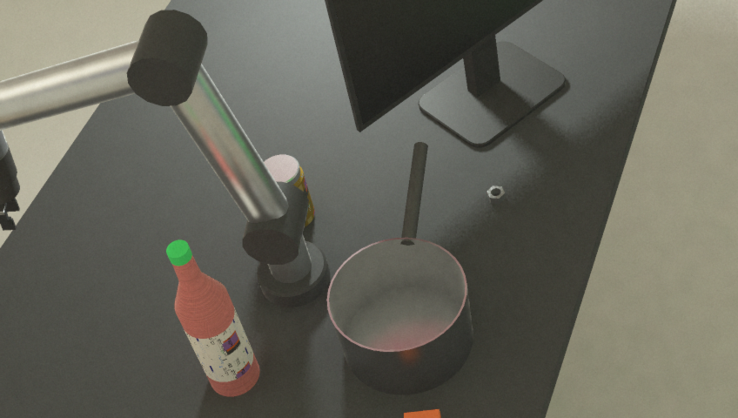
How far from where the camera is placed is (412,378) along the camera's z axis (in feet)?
5.500

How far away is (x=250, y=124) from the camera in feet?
6.995

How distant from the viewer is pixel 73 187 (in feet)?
6.894

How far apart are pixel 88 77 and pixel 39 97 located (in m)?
0.087

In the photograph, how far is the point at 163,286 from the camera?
191.8cm

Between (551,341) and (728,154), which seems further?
(728,154)

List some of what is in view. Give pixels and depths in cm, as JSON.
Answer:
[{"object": "nut", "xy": [498, 198], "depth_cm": 190.4}, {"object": "monitor", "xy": [429, 44], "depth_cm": 189.0}]

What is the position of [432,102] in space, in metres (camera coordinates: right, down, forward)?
(0.110, -0.185, 2.076)

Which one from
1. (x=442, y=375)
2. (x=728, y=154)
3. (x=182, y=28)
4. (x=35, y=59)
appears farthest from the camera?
(x=35, y=59)

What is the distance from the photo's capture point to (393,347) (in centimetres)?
176.1

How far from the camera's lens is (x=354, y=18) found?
1.747 metres

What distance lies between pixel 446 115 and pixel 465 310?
489mm

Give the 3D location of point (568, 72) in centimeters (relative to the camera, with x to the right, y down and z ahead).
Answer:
(34.8, -23.7, 208.2)

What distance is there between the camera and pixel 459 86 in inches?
82.29

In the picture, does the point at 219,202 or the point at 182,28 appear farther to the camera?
the point at 219,202

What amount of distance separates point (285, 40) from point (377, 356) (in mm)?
833

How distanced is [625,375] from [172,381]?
130.8 centimetres

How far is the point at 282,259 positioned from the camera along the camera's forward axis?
1768 mm
